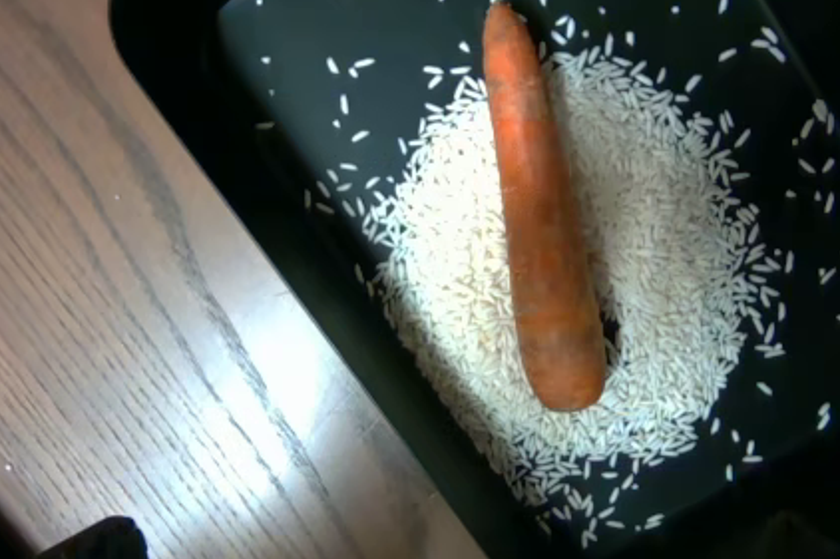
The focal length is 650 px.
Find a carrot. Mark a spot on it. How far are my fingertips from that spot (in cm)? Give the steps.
Where the fingertips would meet: pixel (440, 549), depth ≈ 9.5 cm
Carrot: pixel (554, 301), depth ≈ 20.7 cm
Ahead = object depth − fingertip depth = 20.7 − 9.5 = 11.2 cm
Right of the fingertips ≈ 3.5 cm
Down from the fingertips ≈ -4.0 cm
Straight-line distance = √(ahead² + right² + down²) = √(11.2² + 3.5² + (-4.0)²) = 12.4 cm
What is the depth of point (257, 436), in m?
0.26
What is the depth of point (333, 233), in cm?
23.5
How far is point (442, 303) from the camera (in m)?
0.24
